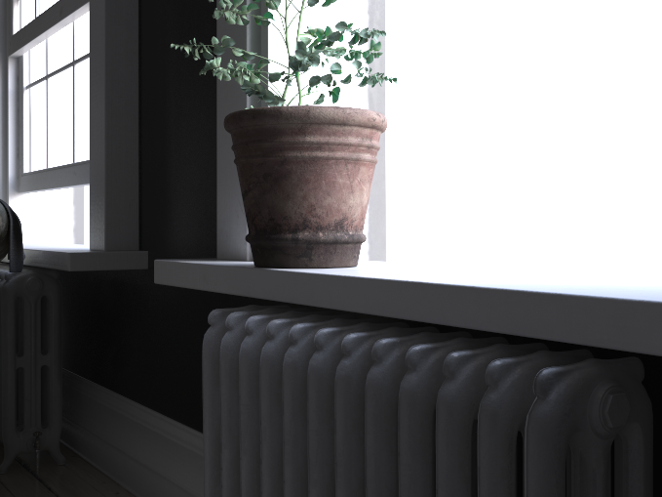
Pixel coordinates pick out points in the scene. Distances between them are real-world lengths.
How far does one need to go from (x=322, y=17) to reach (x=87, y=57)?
1.62 metres

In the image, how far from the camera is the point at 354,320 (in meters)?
1.71

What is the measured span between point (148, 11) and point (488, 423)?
2.45 metres

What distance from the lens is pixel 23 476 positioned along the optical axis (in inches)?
137

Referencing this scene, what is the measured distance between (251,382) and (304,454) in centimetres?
21

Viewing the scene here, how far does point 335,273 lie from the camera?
1667mm

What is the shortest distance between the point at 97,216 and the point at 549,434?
97.0 inches

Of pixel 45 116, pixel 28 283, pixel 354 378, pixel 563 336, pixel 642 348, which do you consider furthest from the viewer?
pixel 45 116

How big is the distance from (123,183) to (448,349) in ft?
6.99

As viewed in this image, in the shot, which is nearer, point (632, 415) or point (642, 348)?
point (642, 348)

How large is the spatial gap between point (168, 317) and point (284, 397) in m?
1.52

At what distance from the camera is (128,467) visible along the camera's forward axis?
3290 millimetres

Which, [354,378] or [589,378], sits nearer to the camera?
[589,378]

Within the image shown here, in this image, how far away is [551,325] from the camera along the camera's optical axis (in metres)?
1.20

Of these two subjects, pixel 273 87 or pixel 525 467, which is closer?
pixel 525 467

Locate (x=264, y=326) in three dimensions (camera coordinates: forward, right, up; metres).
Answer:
(1.79, -0.14, -0.16)

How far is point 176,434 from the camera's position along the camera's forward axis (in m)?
2.96

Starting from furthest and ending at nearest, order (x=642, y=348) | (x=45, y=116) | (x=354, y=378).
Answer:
(x=45, y=116) → (x=354, y=378) → (x=642, y=348)

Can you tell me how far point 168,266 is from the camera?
7.58 feet

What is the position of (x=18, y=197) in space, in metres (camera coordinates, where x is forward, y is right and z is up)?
(4.56, -1.67, 0.27)

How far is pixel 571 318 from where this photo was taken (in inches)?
46.3

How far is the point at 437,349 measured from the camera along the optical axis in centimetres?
136

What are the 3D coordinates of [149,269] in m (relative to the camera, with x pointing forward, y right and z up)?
(3.20, -0.67, -0.08)
